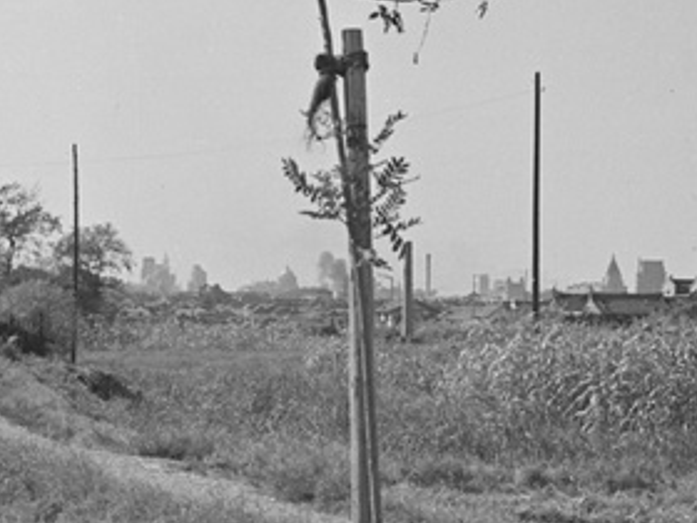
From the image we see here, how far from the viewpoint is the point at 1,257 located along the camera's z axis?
73115mm

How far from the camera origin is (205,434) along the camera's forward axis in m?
20.0

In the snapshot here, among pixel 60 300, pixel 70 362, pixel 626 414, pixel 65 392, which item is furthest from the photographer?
pixel 60 300

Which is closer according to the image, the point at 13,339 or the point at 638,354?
the point at 638,354

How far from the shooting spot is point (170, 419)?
2519 cm

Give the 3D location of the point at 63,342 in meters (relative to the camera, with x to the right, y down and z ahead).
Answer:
(-10.65, 3.02, 51.10)

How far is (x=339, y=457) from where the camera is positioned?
16.6 meters

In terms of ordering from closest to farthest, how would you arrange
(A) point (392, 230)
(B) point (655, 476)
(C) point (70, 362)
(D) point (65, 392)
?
(A) point (392, 230) → (B) point (655, 476) → (D) point (65, 392) → (C) point (70, 362)

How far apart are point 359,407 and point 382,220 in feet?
2.59

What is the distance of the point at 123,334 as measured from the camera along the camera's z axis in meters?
65.4

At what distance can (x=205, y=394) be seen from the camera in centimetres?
2922

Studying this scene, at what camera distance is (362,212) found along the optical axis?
5.60 metres

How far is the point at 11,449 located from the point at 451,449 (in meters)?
5.79

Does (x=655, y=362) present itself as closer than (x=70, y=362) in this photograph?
Yes

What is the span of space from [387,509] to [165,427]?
1063 centimetres

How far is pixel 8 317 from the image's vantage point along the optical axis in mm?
55491

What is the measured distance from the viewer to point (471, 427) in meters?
19.7

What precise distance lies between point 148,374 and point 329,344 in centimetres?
556

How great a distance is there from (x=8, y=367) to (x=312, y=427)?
14.7m

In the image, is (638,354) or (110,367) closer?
(638,354)

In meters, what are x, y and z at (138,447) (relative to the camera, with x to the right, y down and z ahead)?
(-3.04, 2.67, 19.78)

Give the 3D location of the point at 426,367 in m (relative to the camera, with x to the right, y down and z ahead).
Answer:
(1.58, 2.13, 27.53)

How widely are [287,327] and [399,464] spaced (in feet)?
180
